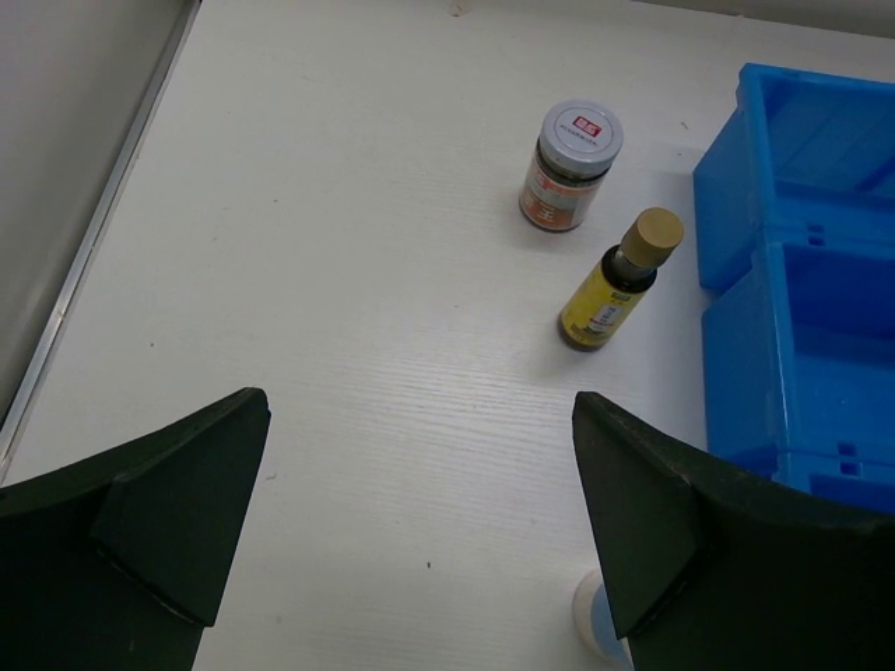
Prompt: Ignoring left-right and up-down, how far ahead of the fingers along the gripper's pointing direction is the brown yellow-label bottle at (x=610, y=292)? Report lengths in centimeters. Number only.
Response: 16.9

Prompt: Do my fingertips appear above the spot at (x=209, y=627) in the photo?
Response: Yes.

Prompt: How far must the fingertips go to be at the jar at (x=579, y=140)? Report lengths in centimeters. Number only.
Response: 32.1

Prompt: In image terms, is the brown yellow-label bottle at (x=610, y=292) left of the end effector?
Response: No.

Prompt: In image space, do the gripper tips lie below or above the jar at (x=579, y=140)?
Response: Below.

